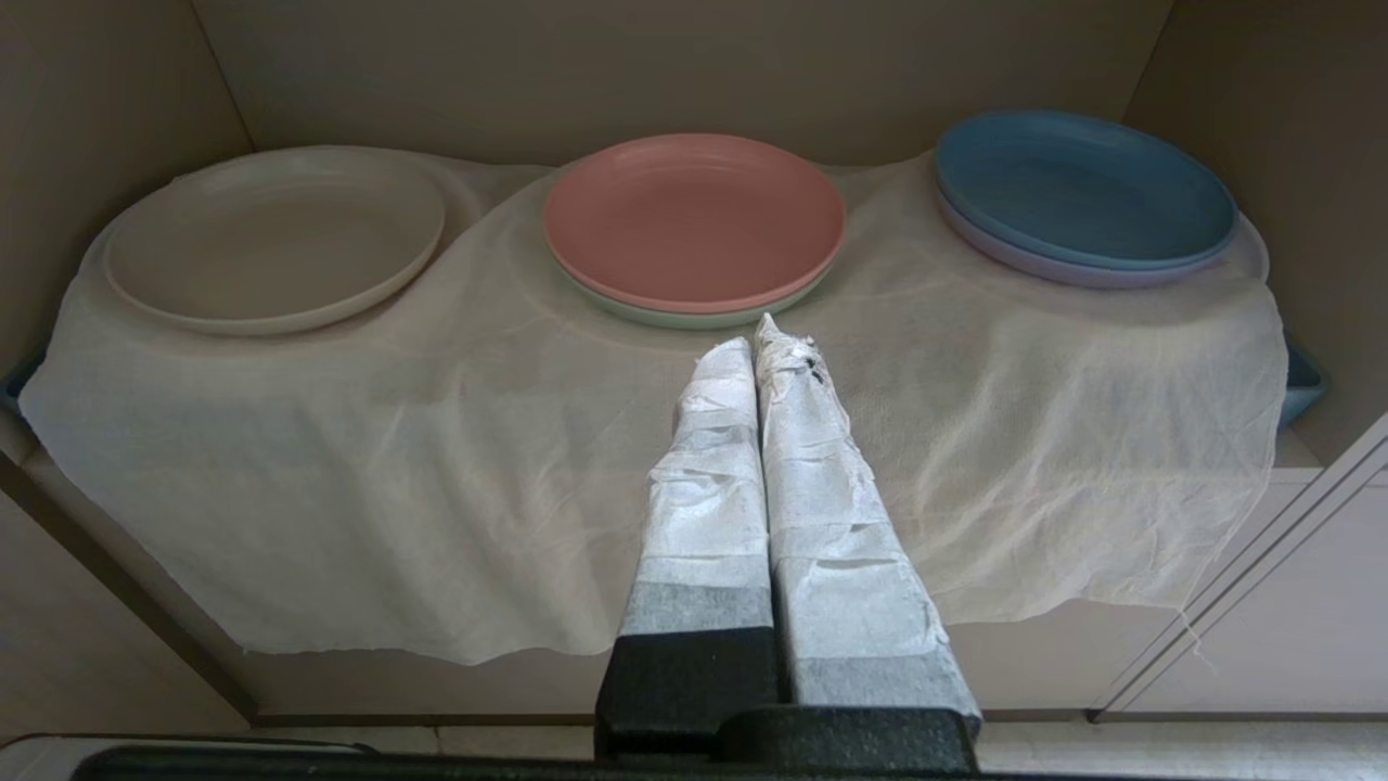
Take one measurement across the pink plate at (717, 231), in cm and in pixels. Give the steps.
Physical size ≈ 18.6 cm
Edges: (544, 231), (844, 231)
Size in pixels = 844 − 544 = 300 px
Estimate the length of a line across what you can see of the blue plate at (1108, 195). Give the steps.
Physical size ≈ 19.5 cm
Edges: (936, 161), (1234, 221)
Size in pixels = √((1234 − 936)² + (221 − 161)²) = 304 px
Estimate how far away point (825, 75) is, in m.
0.606
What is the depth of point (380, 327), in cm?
41.2
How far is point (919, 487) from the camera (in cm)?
42.6
